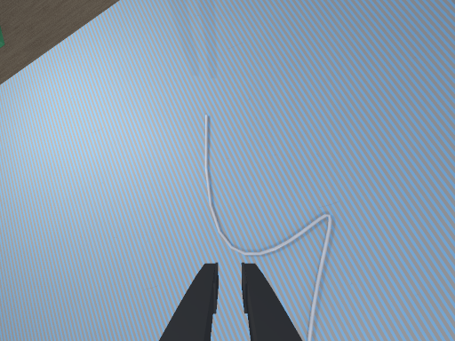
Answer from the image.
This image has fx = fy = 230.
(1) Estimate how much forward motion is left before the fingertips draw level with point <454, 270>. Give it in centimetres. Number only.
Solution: 15.1
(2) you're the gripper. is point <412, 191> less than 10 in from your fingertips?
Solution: no
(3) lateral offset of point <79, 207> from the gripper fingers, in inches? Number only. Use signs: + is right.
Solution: -12.0
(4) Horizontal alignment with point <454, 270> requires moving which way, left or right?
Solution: right
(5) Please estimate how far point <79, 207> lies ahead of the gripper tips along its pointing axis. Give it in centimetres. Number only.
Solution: 31.0
